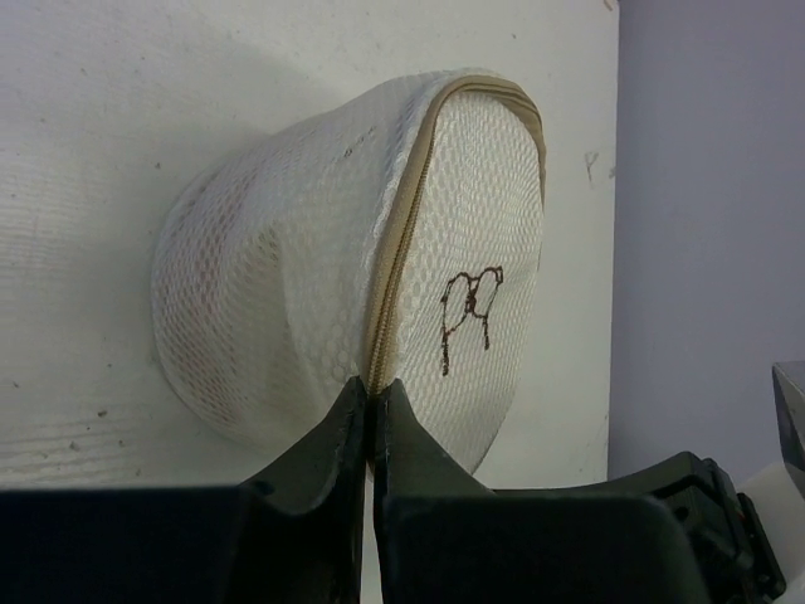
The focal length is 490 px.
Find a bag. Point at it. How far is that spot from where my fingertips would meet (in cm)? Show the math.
Where the fingertips would meet: pixel (383, 387), depth: about 14.8 cm
Bag: pixel (365, 244), depth: about 13.4 cm
Ahead = object depth - fingertip depth = 13.4 - 14.8 = -1.4 cm
Right of the fingertips: about -0.4 cm
Down from the fingertips: about -4.1 cm
Distance = sqrt(ahead^2 + right^2 + down^2) = sqrt((-1.4)^2 + (-0.4)^2 + (-4.1)^2) = 4.4 cm
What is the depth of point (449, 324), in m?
0.177
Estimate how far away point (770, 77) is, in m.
0.607
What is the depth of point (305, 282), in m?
0.150
